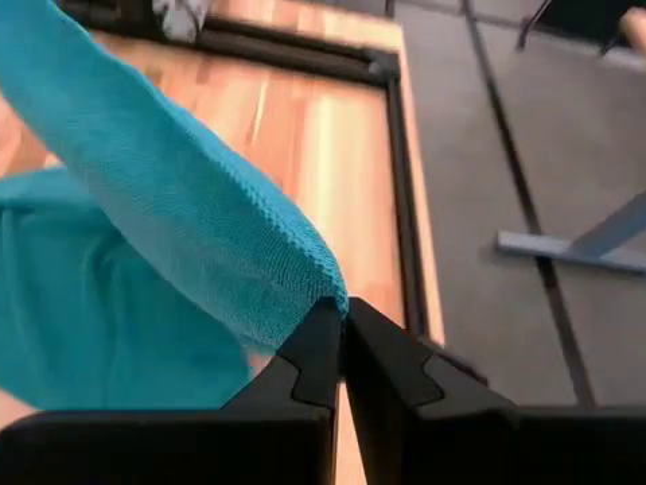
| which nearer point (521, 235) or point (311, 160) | point (311, 160) |
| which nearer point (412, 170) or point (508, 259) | point (412, 170) |
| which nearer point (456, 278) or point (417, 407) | point (417, 407) |
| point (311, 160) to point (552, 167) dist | 2.04 m |
